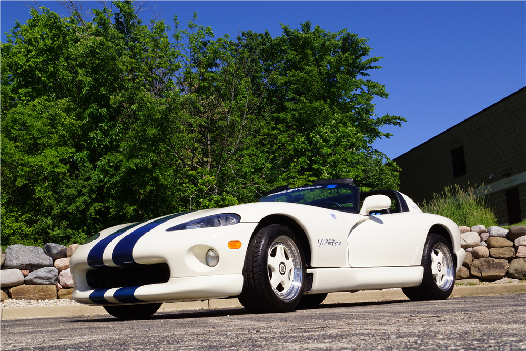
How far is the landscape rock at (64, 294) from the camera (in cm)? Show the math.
Edge pixels: (57, 292), (72, 292)
True size: about 31.0 cm
Size in the image = 72 - 57 = 15 px
Focal length: about 480 px
Depth = focal length * true size / size in the image = 480 * 31.0 / 15 = 992.0 cm
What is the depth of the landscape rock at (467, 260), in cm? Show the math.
Edge pixels: (470, 252), (467, 268)
True size: about 36.0 cm
Size in the image = sqrt((470 - 467)^2 + (268 - 252)^2) = 16 px
Depth = focal length * true size / size in the image = 480 * 36.0 / 16 = 1080.0 cm
